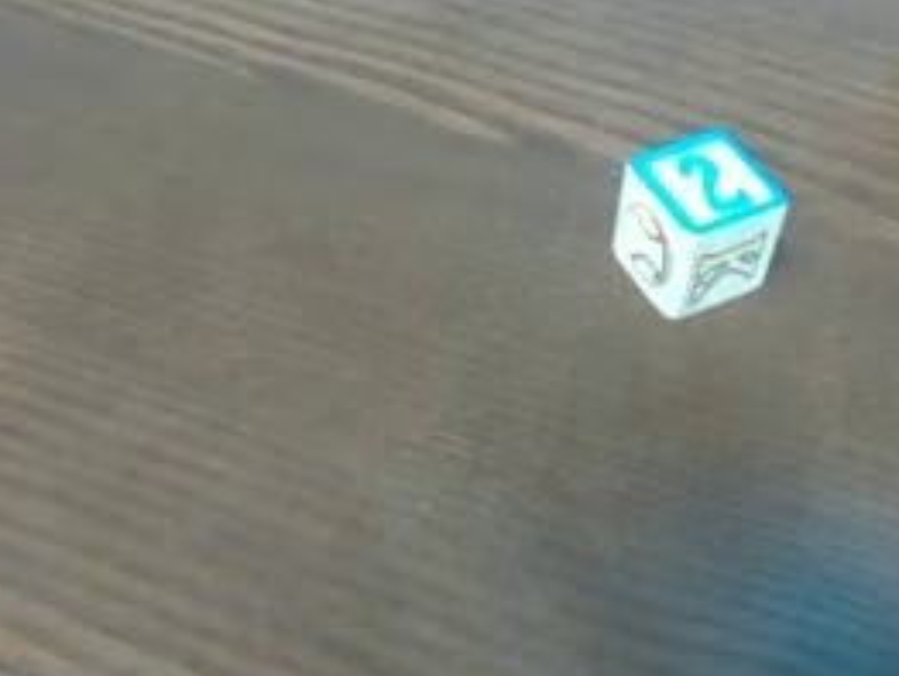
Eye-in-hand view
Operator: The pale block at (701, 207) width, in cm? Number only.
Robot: 4.0
